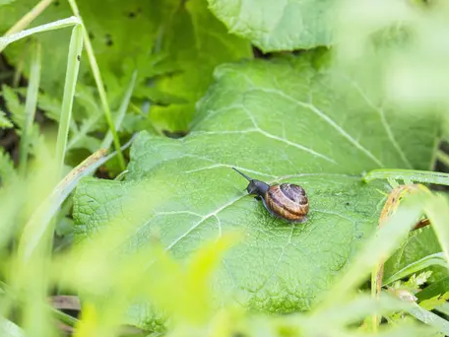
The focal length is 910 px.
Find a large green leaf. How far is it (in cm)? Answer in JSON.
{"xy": [267, 150], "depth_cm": 44.8}
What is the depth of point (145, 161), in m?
0.425
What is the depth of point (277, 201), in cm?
39.3
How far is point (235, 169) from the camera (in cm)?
42.3
